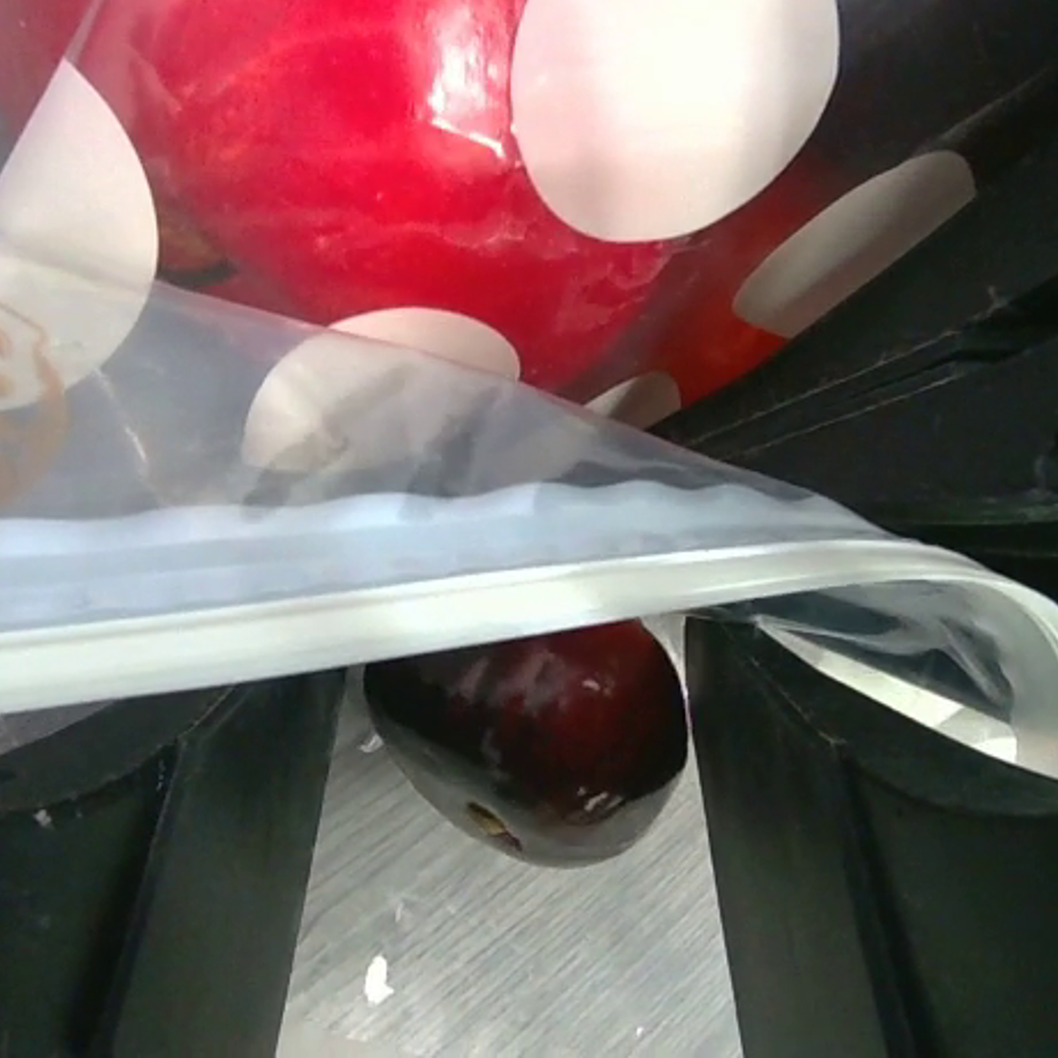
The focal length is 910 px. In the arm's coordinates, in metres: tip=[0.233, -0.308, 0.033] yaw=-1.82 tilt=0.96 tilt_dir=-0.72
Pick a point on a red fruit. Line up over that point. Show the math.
Red fruit: pixel (541, 741)
Spot straight below the gripper: (511, 613)
Error right in the image ≈ -0.018 m (measured parallel to the ground, though from here the point appears right of the landing spot)
Error up in the image ≈ -0.009 m
Image right, in the arm's axes = (cos(yaw), sin(yaw)) = (cos(-1.82), sin(-1.82)) = (-0.247, -0.969)
Image up, in the arm's axes = (-sin(yaw), cos(yaw)) = (0.969, -0.247)
Move = error right × image right + error up × image up = -0.018 × (-0.247, -0.969) + (-0.009) × (0.969, -0.247) = (-0.004, 0.020) m
New position = tip + move = (0.233, -0.308) + (-0.004, 0.020) = (0.229, -0.288) m
Length of the move = √((-0.004)² + 0.020²) = 0.02040 m
Lined up already (within 0.02 m)? 0.02040 ≥ 0.02, so no
